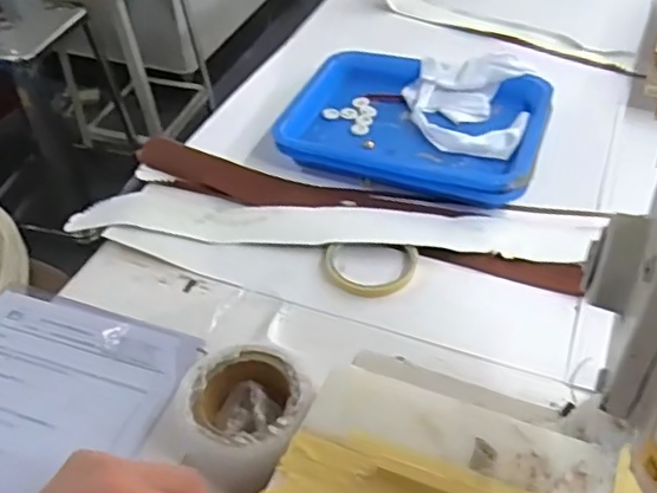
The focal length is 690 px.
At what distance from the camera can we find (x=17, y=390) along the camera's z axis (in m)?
0.576

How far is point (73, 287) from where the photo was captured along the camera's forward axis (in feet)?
2.171

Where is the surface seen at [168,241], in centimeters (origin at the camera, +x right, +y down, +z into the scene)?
(-15.9, -0.5, 68.4)

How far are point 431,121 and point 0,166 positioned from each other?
4.581 ft

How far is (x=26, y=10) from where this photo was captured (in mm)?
1646

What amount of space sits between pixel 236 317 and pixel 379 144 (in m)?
0.274

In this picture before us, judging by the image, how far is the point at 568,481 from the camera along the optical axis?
43.8 centimetres

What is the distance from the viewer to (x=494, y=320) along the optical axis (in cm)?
61.5

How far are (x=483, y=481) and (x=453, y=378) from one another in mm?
136

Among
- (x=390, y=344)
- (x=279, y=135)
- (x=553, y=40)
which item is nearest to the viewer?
(x=390, y=344)

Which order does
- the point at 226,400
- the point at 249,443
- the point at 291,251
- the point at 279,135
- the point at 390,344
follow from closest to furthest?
the point at 249,443, the point at 226,400, the point at 390,344, the point at 291,251, the point at 279,135

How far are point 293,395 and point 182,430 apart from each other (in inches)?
3.31

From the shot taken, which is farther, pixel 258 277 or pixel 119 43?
pixel 119 43

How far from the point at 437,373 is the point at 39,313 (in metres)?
0.368

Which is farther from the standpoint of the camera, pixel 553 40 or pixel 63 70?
pixel 63 70

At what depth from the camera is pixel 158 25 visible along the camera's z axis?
1835mm

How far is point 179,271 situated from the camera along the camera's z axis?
663 mm

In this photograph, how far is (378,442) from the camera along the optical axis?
0.457 metres

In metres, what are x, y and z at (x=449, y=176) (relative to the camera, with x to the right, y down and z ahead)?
(0.128, -0.073, 0.725)

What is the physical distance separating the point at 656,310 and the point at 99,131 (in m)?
1.793

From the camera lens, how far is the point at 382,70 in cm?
84.7

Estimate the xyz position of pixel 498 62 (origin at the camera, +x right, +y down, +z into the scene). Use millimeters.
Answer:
(199, -216, 809)
